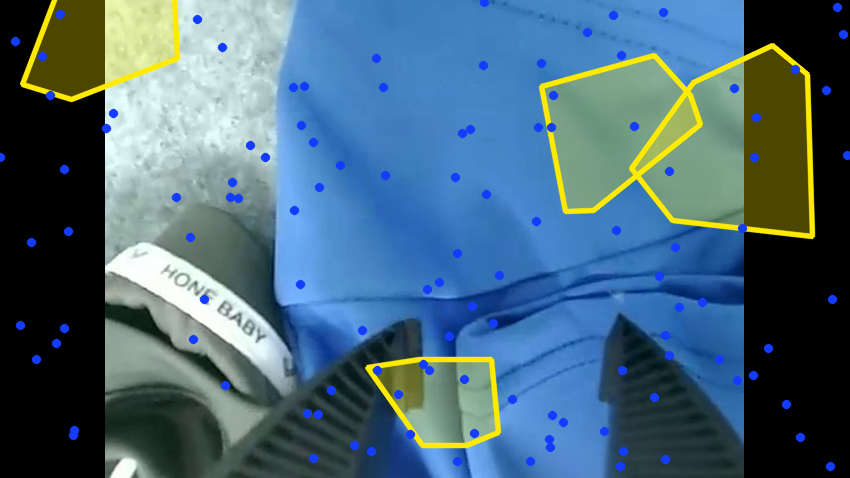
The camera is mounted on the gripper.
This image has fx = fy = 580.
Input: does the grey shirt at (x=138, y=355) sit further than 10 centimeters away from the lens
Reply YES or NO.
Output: YES
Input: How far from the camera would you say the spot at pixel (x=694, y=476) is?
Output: Roughly 8.2 centimeters
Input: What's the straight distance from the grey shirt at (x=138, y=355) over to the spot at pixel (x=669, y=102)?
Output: Roughly 14.1 centimeters
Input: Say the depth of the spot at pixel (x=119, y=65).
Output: Roughly 15.4 centimeters
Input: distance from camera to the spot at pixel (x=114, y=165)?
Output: Roughly 16.3 centimeters
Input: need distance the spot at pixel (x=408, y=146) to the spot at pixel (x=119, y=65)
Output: Roughly 7.9 centimeters
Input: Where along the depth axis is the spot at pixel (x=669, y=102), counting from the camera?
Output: Roughly 14.2 centimeters
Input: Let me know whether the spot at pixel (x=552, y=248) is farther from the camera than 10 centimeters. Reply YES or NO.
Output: YES
